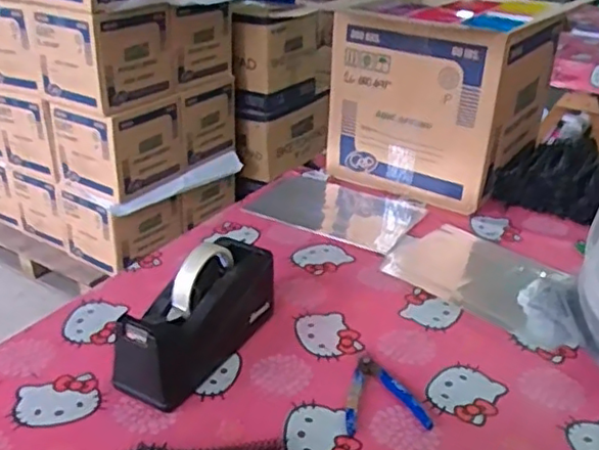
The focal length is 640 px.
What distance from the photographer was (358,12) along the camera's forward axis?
1.037 metres

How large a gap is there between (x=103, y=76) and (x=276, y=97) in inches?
37.17

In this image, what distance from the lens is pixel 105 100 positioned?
2057 millimetres

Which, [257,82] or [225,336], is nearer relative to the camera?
[225,336]

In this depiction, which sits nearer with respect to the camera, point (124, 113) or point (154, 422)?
point (154, 422)

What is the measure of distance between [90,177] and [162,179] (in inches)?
9.94

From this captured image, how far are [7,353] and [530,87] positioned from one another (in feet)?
2.936

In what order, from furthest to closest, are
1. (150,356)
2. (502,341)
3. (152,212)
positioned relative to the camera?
(152,212) → (502,341) → (150,356)

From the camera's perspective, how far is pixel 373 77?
107.4 centimetres

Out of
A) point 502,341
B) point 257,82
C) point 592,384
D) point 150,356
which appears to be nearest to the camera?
point 150,356

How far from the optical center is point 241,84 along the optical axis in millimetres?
2659

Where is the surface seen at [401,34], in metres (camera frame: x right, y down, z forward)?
(0.160, -0.300, 1.003)

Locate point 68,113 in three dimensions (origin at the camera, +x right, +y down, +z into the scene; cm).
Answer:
(-81.8, -39.7, 226.3)

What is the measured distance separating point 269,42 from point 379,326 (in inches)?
82.84

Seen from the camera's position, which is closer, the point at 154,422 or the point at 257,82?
the point at 154,422

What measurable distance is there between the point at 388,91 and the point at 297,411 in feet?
1.991

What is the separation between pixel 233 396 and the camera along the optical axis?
0.669 metres

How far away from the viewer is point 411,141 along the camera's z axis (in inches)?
42.40

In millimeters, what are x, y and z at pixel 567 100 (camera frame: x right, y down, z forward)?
(978, -453, 2325)

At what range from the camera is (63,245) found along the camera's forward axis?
2505 mm

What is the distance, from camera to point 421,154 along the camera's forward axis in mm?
1076

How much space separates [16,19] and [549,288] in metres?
2.092

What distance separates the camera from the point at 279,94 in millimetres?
2828
